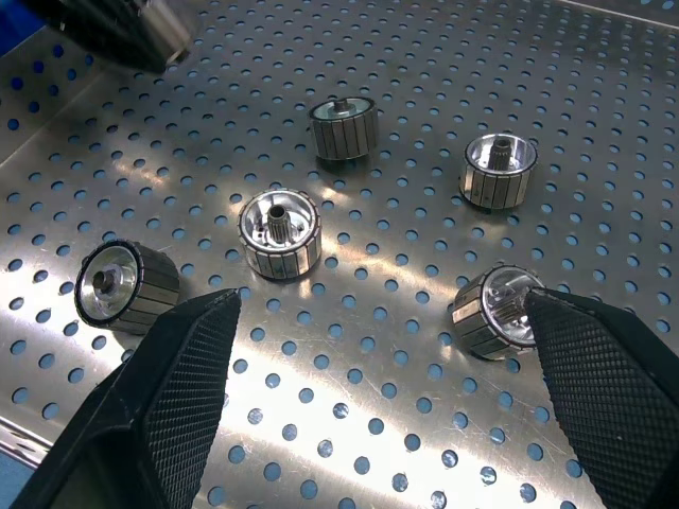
Q1. please estimate depth for the spot at <351, 242>
I need it in m.
A1. around 0.222 m

Q2. The spot at <429, 409> — depth (m)?
A2. around 0.180 m

Q3. Which object lies further away from the lens, the spot at <398, 98> or the spot at <470, 397>?
A3. the spot at <398, 98>

Q4. how far away is the spot at <336, 438> from the camera in this shot
I need it in m.
A4. around 0.173 m

Q5. need distance the spot at <364, 253> to the spot at <429, 409>
I need it in m.
A5. around 0.082 m

Q6. Quick one: depth of the spot at <28, 35> (m)?
A6. around 0.234 m

Q7. What's the distance to the spot at <364, 253> from the camera position (m)?
A7. around 0.219 m

Q8. What distance separates the spot at <336, 438> from the spot at <398, 98> (m)?
A8. around 0.214 m

